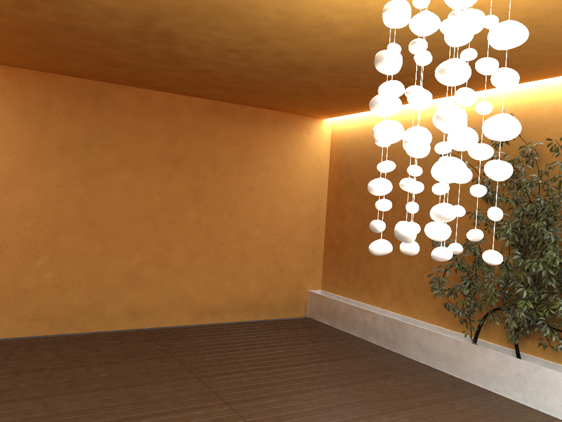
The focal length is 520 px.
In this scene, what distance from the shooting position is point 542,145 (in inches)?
194

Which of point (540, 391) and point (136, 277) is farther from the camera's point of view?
point (136, 277)

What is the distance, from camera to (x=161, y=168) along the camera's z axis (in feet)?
21.7

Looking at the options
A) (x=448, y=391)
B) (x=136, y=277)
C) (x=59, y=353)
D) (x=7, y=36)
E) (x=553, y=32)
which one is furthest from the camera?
(x=136, y=277)

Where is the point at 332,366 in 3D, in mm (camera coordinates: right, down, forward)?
(543, 1638, 5468)

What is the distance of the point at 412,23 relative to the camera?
2.68 metres

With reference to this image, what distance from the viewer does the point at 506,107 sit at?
528 centimetres

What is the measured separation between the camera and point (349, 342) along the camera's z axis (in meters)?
6.45

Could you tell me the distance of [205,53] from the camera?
468 cm

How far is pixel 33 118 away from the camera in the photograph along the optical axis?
5832 mm

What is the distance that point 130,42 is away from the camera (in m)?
4.48

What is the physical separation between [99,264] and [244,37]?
351cm

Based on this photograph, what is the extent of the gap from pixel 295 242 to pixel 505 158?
131 inches

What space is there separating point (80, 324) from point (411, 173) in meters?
4.90

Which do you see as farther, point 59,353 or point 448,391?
point 59,353

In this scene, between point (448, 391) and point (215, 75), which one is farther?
point (215, 75)

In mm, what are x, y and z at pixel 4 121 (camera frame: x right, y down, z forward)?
(-3029, -981, 5690)

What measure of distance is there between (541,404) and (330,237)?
12.6ft

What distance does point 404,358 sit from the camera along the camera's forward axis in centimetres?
591

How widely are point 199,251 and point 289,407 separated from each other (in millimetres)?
3050

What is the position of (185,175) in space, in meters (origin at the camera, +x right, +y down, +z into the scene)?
(-1.24, -0.47, 6.76)

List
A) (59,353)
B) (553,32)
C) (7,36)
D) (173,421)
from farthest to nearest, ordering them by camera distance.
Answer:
1. (59,353)
2. (7,36)
3. (173,421)
4. (553,32)

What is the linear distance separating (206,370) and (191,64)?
9.87 feet
